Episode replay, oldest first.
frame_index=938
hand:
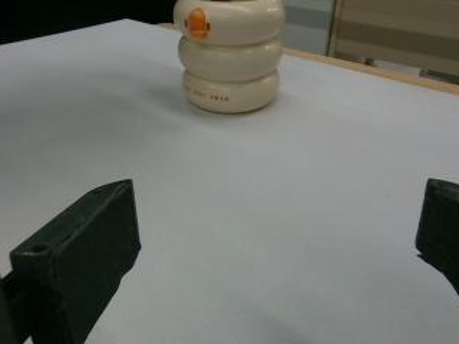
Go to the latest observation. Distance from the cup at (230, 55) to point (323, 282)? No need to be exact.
Roughly 0.20 metres.

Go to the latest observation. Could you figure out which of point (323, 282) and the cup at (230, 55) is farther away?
The cup at (230, 55).

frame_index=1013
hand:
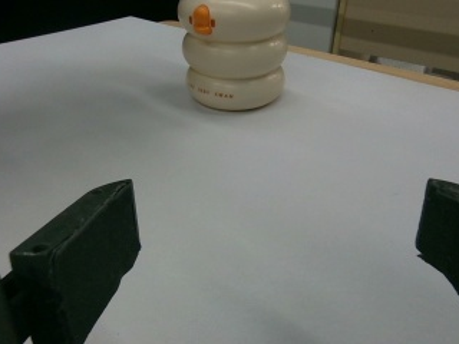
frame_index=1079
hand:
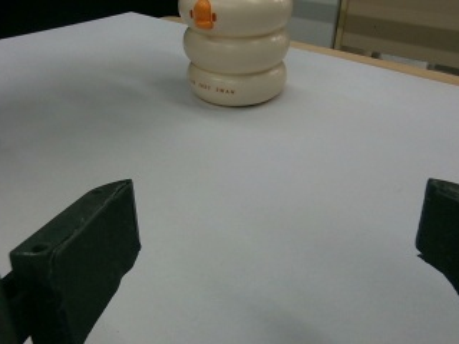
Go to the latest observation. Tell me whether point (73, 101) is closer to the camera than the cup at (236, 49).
No.

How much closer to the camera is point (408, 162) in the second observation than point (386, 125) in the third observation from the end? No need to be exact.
0.05 metres.

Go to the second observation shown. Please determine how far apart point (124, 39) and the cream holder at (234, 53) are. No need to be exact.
Roughly 0.32 metres.

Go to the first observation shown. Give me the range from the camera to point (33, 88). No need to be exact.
Roughly 0.38 metres.

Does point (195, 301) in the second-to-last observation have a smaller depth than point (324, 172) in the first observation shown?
Yes.

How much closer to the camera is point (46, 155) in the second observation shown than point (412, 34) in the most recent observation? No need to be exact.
0.96 metres.

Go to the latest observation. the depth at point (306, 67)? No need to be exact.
Roughly 0.39 metres.

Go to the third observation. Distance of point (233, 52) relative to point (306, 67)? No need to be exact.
Roughly 0.15 metres.

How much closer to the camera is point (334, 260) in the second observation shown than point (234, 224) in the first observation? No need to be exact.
0.03 metres.

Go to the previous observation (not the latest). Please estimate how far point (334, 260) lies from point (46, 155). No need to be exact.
Roughly 0.23 metres.

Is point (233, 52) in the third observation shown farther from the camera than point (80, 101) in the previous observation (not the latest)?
No.

